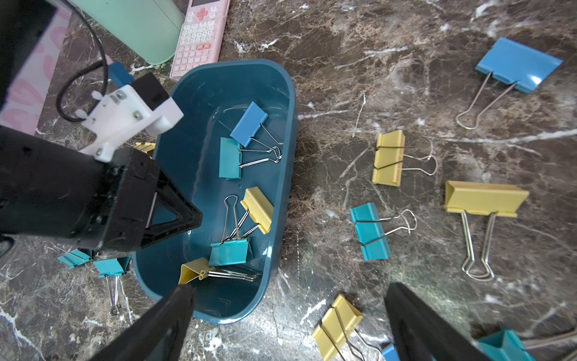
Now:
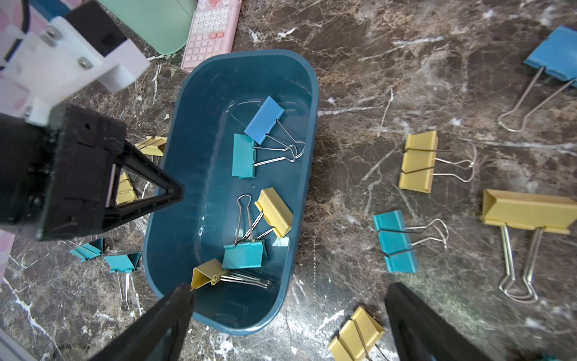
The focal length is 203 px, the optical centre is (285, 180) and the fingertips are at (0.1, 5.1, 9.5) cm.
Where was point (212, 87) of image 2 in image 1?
[199, 94]
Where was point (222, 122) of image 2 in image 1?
[209, 127]
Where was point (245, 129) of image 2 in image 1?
[231, 133]
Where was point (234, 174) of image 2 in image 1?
[221, 176]
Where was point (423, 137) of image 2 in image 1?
[391, 135]
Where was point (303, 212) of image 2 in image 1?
[287, 209]
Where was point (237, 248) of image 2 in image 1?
[223, 246]
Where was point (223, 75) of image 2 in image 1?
[209, 83]
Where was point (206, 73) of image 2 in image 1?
[193, 81]
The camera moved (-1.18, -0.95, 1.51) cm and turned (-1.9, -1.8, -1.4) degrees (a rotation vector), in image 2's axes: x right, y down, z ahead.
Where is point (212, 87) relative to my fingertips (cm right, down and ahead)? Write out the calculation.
Same point in image 1: (199, 94)
Lens distortion: small
With the camera's turn undone = (199, 94) rotated by (1.9, 1.8, 1.4) degrees = (207, 85)
Disparity in x = 207 - 212 = -5 px, too small to triangulate
Estimated depth ~ 25.1 cm
Right of the camera ~ -9.1 cm
Down from the camera ~ -10.8 cm
From the fingertips = (right, down, depth) - fingertips = (-9.1, -10.8, 25.1) - (0.1, 5.1, 9.5) = (-9.2, -15.9, 15.6) cm
If I closed now, would that point be between the fingertips? no
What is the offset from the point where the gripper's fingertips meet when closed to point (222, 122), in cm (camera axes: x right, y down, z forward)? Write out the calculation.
Same point in image 1: (209, 127)
Lens distortion: small
With the camera's turn undone = (209, 127) rotated by (1.9, 1.8, 1.4) degrees = (217, 119)
Disparity in x = 217 - 222 = -5 px, too small to triangulate
Estimated depth ~ 28.1 cm
Right of the camera ~ -8.8 cm
Down from the camera ~ -7.6 cm
From the fingertips = (right, down, depth) - fingertips = (-8.8, -7.6, 28.1) - (0.1, 5.1, 9.5) = (-8.9, -12.7, 18.6) cm
If I closed now, would that point be between the fingertips? no
